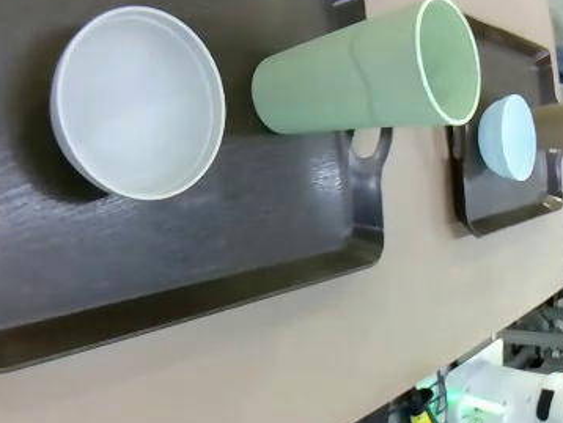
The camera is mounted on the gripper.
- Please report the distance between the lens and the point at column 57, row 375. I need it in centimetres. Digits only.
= 34.3
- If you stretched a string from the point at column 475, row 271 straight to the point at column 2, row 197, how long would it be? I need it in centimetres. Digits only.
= 64.6
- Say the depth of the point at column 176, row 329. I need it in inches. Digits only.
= 16.7
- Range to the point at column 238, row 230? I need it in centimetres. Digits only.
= 47.0
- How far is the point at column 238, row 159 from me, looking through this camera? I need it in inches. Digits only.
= 18.4
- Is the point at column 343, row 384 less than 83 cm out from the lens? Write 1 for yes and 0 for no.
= 1
